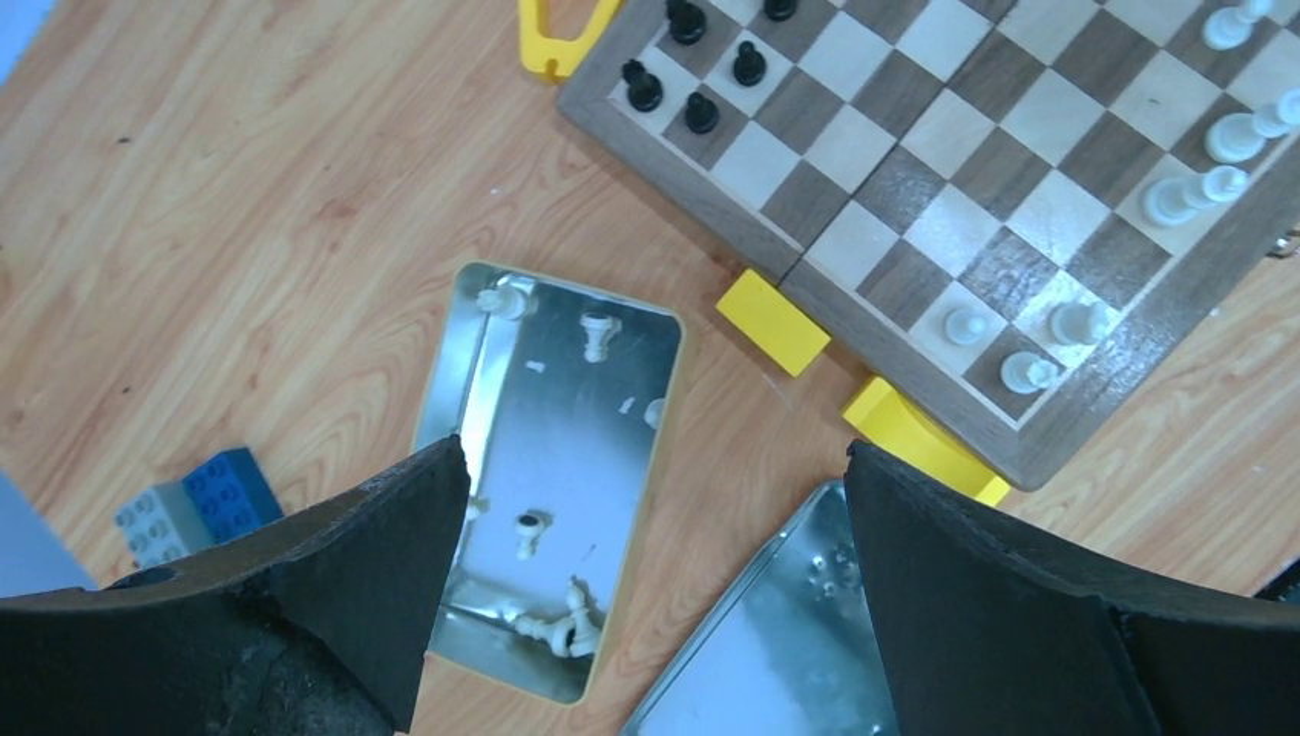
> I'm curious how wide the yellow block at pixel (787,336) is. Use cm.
around 2.4 cm
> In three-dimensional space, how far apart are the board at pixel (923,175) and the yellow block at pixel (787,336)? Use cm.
around 9.2 cm
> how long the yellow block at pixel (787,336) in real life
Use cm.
around 5.0 cm
